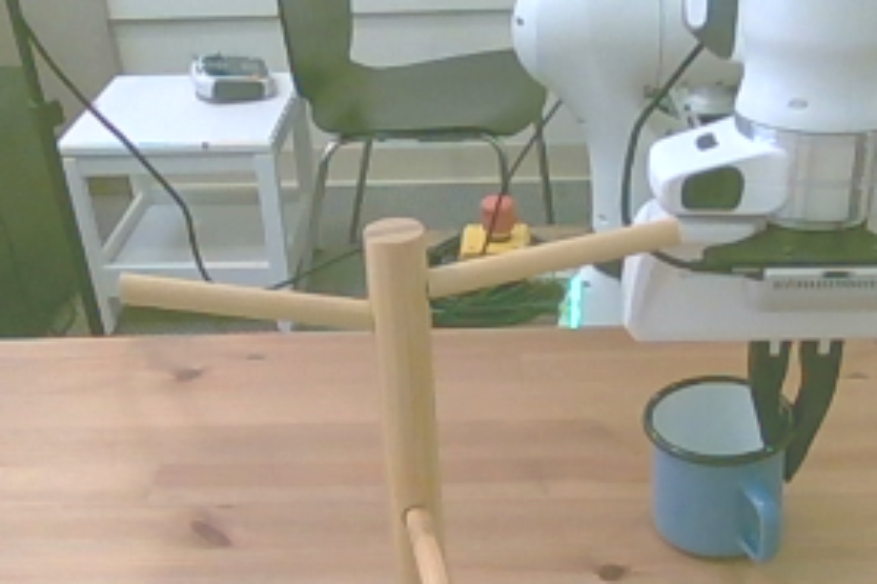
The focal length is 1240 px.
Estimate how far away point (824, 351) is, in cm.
69.9
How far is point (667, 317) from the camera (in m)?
0.683
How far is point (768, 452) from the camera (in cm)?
73.2
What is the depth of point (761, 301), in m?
0.677
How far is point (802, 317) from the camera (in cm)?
68.1
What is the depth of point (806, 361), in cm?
70.2
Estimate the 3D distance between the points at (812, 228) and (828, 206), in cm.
2.1
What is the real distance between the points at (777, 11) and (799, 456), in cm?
26.3
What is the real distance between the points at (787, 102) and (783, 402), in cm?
18.2
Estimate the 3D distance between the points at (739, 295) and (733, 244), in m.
0.030
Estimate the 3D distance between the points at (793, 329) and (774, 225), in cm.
6.3
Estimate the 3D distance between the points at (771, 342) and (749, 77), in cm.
15.0
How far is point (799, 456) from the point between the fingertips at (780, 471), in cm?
2.2
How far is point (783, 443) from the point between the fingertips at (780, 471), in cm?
2.9
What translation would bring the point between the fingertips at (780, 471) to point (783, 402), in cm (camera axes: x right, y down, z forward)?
-0.7, -4.2, -3.6
